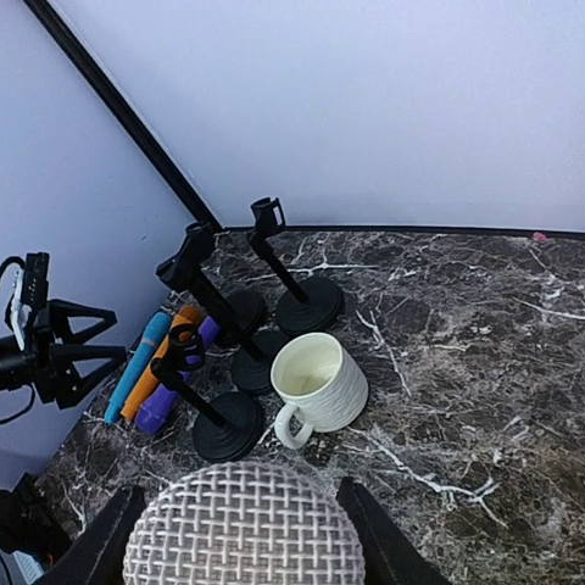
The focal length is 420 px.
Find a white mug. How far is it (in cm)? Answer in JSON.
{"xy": [322, 362], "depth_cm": 49.4}
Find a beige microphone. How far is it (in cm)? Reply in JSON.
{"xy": [252, 523], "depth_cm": 6.0}
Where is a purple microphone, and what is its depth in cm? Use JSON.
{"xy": [155, 411], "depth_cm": 62.5}
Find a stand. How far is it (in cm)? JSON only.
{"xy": [308, 307], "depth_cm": 63.0}
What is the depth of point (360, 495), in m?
0.076
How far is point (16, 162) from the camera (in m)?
0.704
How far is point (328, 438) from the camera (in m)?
0.482
